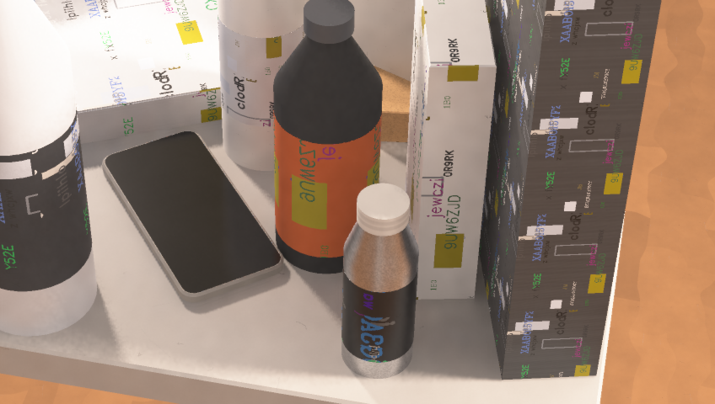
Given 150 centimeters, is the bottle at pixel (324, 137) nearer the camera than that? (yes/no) yes
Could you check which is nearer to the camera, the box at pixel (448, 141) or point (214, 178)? the box at pixel (448, 141)
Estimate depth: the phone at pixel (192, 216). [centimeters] about 116.2 centimeters
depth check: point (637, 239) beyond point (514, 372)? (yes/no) yes
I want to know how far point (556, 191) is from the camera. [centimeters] about 96.9 centimeters
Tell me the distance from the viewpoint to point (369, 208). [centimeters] about 99.8 centimeters
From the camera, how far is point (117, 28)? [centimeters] about 127.2 centimeters
